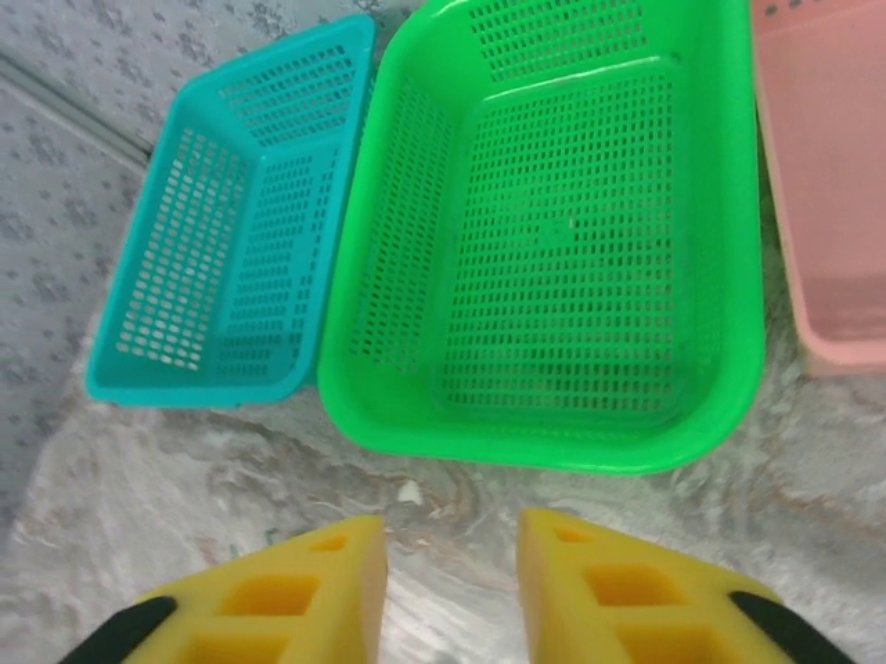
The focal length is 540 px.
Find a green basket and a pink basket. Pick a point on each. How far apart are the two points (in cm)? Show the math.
Green basket: at (546, 303), depth ≈ 40.9 cm
Pink basket: at (820, 47), depth ≈ 37.9 cm
Offset across the image ≈ 26.1 cm
Depth offset = 40.9 - 37.9 = 3.0 cm
Distance = √(offset across the image² + depth offset²) = √(26.1² + 3.0²) = 26.3 cm
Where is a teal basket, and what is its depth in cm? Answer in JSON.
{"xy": [213, 318], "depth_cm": 57.5}
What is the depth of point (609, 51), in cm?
44.4
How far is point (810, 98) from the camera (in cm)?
37.0
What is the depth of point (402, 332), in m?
0.424
